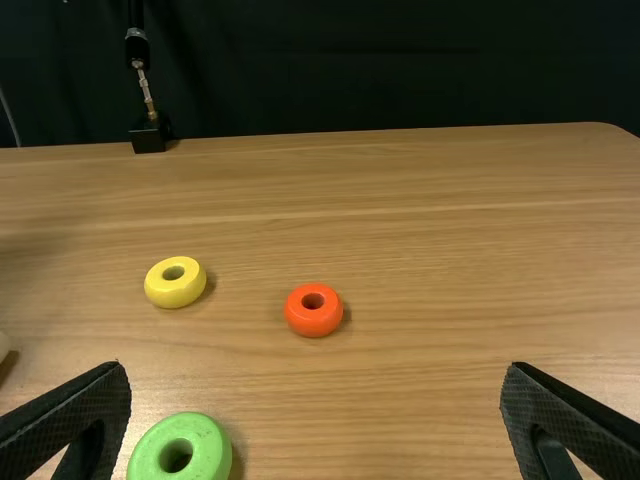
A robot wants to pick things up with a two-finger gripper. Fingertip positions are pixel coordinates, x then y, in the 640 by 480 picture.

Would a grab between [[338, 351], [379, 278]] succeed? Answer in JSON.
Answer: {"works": false, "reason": "slips"}

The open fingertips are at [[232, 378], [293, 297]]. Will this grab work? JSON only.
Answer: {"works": false, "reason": "slips"}

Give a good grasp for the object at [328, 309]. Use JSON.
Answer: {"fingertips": [[271, 319], [357, 315]]}

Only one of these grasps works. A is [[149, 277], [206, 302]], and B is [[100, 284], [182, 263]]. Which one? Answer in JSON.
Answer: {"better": "A", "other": "slips"}

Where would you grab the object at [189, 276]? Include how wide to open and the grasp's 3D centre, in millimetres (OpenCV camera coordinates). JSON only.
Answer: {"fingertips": [[135, 303], [218, 274]], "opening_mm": 70, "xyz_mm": [-113, 39, 325]}

